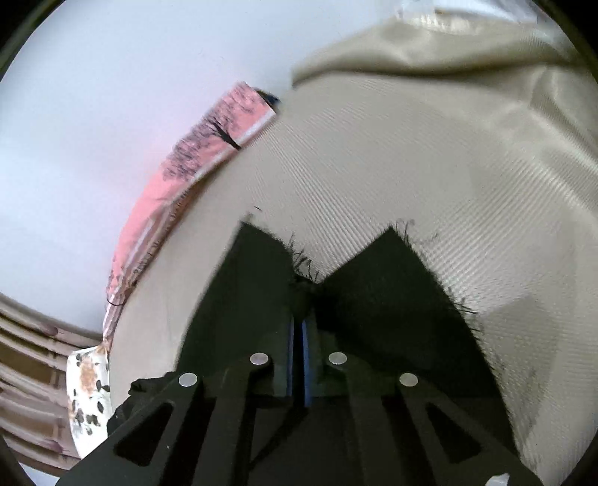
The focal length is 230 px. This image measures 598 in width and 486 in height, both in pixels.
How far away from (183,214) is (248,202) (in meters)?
0.214

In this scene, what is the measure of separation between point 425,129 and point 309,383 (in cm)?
19.6

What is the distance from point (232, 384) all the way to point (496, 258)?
0.146 m

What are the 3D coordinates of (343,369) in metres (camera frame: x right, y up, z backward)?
(0.016, -0.041, -0.073)

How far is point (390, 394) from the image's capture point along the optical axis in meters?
0.062

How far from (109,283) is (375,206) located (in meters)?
0.676

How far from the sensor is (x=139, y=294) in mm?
457

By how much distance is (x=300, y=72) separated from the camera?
29.8 centimetres

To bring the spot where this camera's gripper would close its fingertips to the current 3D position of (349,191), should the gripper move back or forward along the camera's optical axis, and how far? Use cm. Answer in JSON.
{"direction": "forward", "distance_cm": 5.1}

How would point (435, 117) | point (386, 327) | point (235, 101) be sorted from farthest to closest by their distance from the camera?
point (235, 101), point (435, 117), point (386, 327)

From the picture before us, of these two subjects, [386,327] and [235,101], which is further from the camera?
[235,101]

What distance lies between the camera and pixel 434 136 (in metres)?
0.143

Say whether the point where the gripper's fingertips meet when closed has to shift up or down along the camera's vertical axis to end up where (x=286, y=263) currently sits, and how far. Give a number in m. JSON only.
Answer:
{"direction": "up", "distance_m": 0.029}

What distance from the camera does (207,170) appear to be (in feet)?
1.149

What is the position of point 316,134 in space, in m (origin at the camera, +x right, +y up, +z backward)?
(0.021, 0.136, -0.237)

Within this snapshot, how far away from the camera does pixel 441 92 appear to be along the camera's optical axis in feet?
0.490

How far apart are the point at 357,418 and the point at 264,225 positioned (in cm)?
20.5

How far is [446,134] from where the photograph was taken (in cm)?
13.6

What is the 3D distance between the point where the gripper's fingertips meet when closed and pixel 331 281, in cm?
4.1

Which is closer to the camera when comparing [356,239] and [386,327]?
[386,327]

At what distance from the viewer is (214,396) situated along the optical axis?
0.065 metres

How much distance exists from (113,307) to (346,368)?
73.9 cm

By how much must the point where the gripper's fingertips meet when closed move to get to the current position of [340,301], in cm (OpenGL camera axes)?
(2.7, 0.5, -1.9)

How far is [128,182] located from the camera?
47.0cm

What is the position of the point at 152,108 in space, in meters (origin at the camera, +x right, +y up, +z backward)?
(-0.324, 0.325, -0.362)

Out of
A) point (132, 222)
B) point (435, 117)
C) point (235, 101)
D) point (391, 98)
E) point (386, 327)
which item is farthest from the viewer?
point (132, 222)

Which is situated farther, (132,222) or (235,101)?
(132,222)
